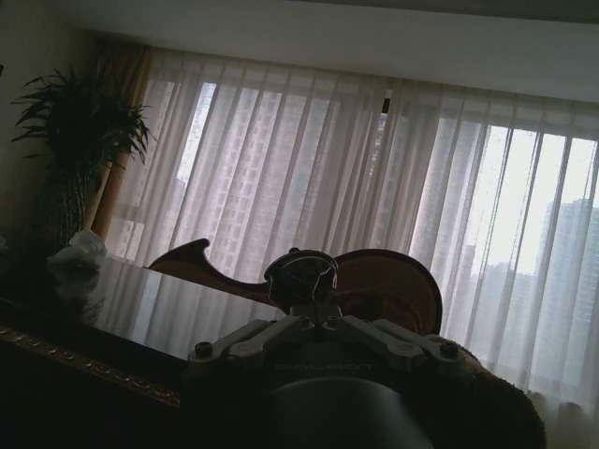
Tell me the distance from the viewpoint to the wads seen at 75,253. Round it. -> 2 feet from the camera.
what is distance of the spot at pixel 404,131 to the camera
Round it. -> It's roughly 9 feet from the lens.
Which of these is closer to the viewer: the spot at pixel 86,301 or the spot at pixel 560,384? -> The spot at pixel 86,301 is nearer.
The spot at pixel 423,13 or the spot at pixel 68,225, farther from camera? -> the spot at pixel 68,225
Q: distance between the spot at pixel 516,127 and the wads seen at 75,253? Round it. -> ~9 feet
